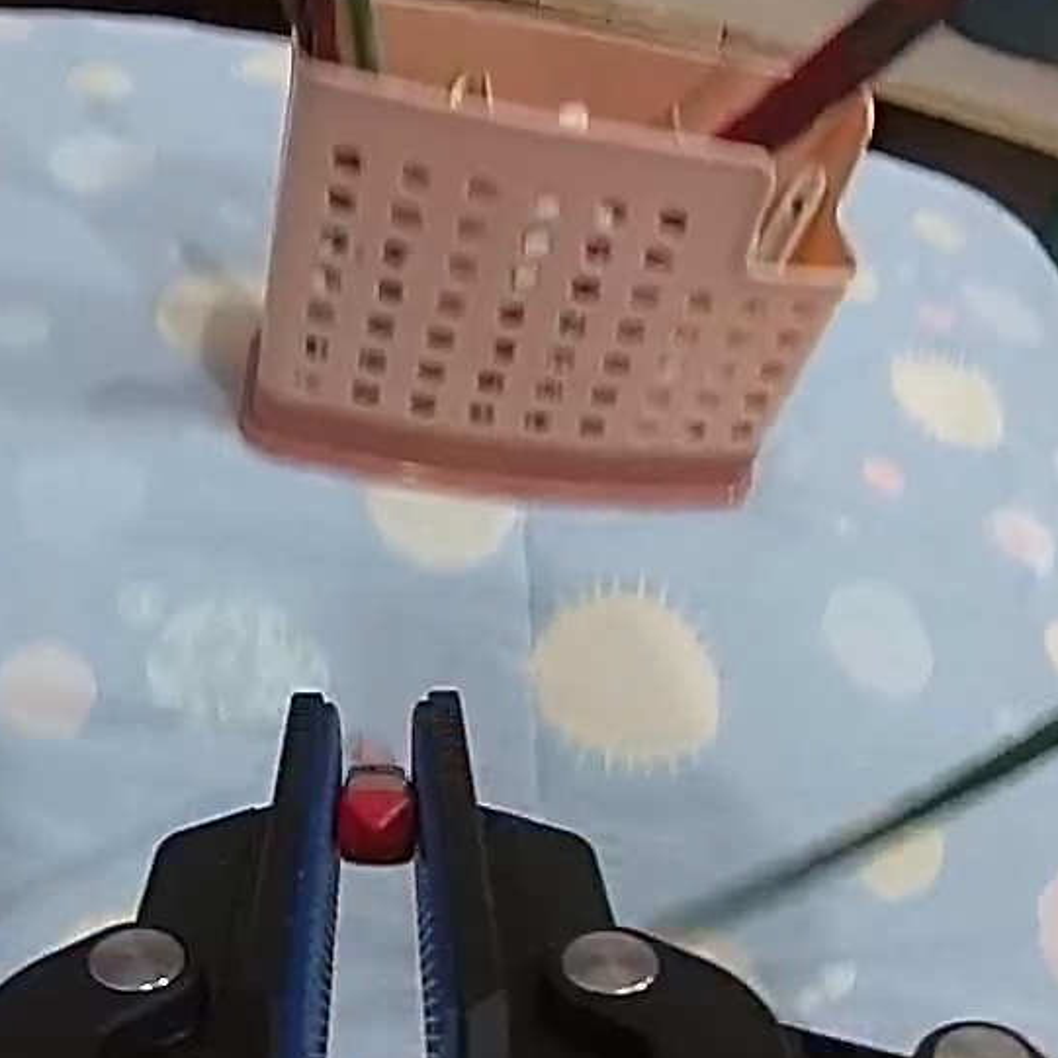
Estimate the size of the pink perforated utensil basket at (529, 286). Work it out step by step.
Physical size: about 16.1 cm
Opposite edges: (523, 499), (597, 27)
Size in pixels = sqrt((597 - 523)^2 + (499 - 27)^2) = 478 px
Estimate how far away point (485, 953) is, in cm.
8.0
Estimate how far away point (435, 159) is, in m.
0.325
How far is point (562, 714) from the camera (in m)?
0.353
